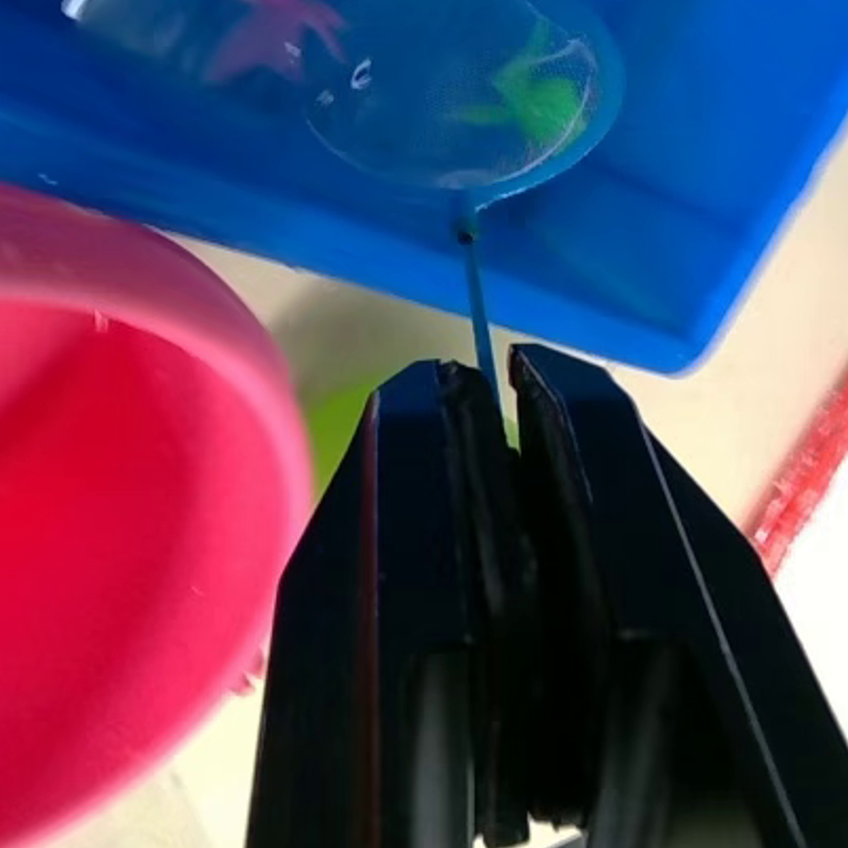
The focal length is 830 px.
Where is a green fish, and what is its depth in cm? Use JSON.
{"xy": [543, 106], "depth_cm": 18.2}
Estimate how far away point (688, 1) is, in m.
0.21
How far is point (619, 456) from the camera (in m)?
0.07
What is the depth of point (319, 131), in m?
0.17
